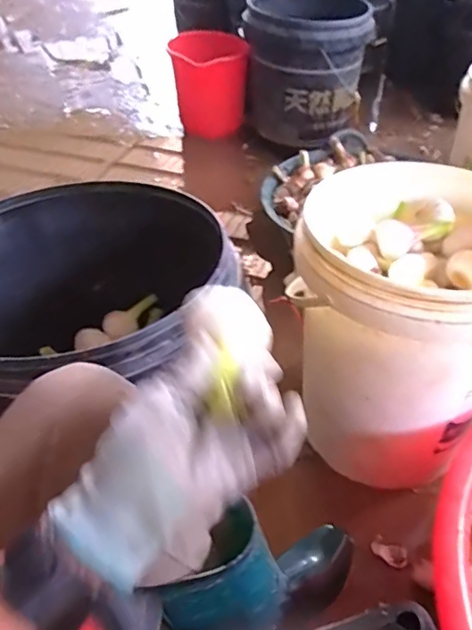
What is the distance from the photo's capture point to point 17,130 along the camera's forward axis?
1.81 metres

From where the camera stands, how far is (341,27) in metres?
1.32

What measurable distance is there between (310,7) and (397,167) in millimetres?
1037

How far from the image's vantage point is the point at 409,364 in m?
0.57

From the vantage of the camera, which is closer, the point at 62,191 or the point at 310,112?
the point at 62,191

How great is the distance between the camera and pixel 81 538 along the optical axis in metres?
0.27

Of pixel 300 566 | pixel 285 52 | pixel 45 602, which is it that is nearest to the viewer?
pixel 45 602

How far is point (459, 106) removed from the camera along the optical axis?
1194 millimetres

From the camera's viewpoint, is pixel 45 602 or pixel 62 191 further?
pixel 62 191

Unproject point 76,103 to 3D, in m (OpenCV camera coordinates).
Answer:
(-0.515, -0.688, 1.792)

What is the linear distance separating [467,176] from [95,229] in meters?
0.52

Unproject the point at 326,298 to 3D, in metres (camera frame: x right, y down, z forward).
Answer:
(0.103, -0.017, 0.575)

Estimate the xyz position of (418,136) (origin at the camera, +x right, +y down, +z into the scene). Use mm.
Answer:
(600, -582, 1668)

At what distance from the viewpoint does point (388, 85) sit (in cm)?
203.1

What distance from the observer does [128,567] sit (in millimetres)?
271

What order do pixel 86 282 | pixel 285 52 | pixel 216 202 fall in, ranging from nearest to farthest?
pixel 86 282
pixel 285 52
pixel 216 202

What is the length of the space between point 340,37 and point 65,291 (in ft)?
3.30

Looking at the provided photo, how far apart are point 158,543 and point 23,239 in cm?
53.6

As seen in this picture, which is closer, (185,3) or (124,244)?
(124,244)

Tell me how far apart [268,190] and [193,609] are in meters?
0.87

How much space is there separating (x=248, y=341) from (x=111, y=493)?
0.15m

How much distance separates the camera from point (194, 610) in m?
0.45

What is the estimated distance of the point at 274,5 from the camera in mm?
1473
